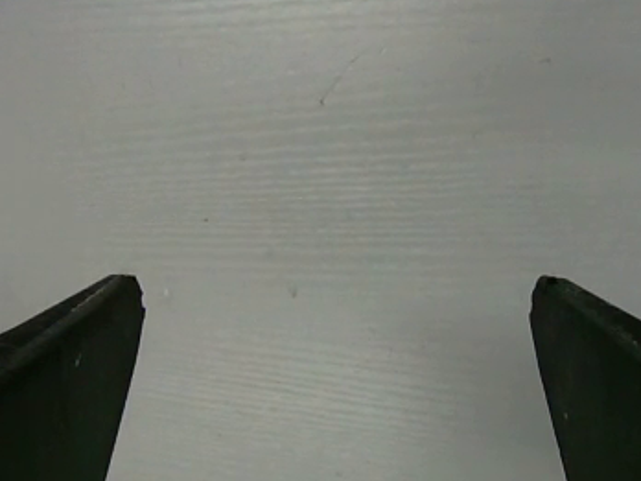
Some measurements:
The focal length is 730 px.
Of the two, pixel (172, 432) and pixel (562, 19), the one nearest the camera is pixel (562, 19).
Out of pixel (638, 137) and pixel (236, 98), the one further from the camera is pixel (236, 98).
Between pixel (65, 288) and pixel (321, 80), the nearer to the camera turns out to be pixel (321, 80).
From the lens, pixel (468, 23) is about 22.3 centimetres away.
